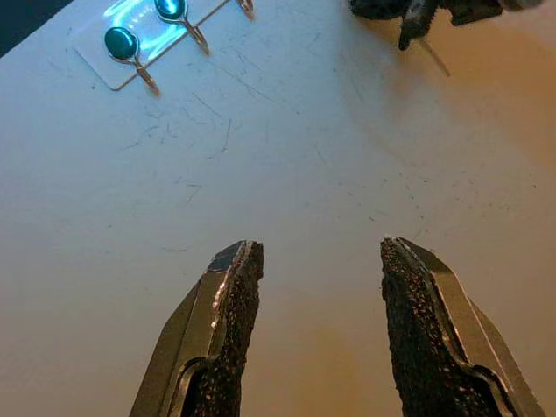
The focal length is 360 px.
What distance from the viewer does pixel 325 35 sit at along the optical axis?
251 millimetres

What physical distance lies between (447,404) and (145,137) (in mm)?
229

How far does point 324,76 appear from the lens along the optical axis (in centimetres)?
24.8

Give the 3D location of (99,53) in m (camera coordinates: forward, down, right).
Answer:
(0.241, -0.105, -0.121)

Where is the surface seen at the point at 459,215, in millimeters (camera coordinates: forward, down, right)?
(263, 5, 135)

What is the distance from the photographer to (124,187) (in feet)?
0.776

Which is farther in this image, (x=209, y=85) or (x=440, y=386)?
(x=209, y=85)

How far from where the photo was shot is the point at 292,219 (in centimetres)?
25.0

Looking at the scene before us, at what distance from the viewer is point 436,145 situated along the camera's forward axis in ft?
0.860

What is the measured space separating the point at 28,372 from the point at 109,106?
0.185 m

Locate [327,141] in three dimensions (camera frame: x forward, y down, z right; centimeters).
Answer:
(24.8, -4.7, 3.4)

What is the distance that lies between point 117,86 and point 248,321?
21.0 cm

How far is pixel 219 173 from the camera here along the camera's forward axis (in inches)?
9.46

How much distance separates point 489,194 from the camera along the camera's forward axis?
0.266 m

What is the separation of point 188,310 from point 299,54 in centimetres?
21.8

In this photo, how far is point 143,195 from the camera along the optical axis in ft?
0.776

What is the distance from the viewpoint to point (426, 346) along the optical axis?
0.239 ft

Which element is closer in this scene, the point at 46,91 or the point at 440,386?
the point at 440,386

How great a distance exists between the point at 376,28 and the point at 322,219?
14.1 cm

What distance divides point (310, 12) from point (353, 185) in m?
0.126

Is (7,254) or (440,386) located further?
(7,254)
